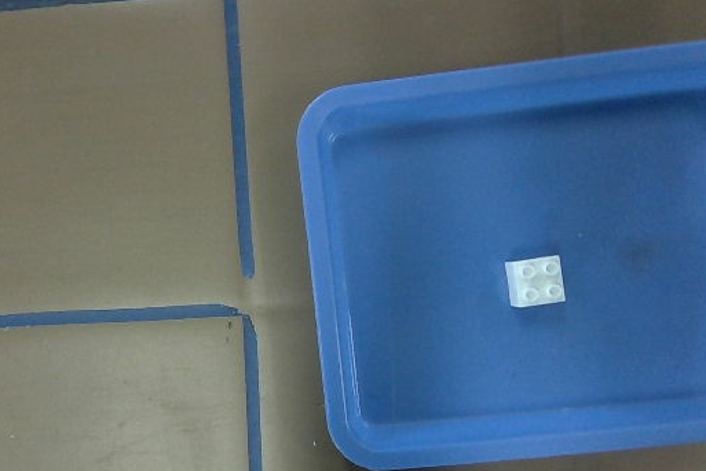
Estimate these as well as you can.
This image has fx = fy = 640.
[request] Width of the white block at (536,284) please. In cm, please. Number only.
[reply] 4
